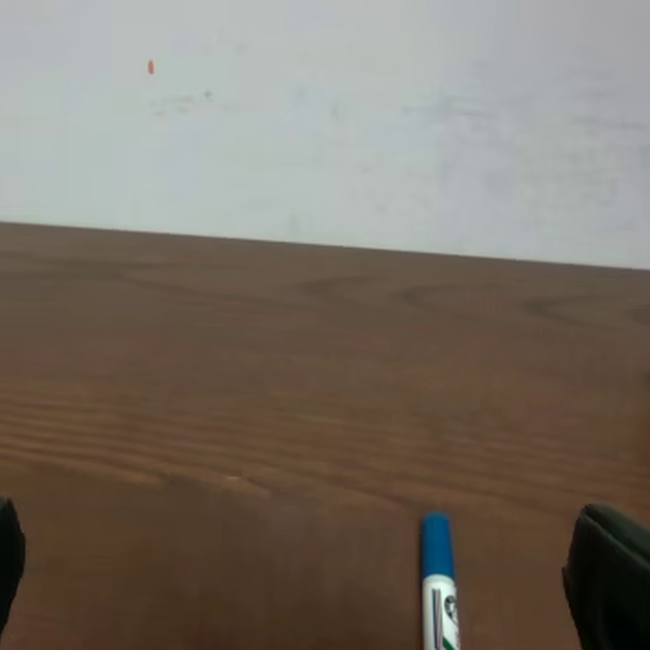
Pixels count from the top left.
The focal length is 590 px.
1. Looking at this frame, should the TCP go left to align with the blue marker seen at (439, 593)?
no
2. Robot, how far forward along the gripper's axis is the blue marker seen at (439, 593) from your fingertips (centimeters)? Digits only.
10.9
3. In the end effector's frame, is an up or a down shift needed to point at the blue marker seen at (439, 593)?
down
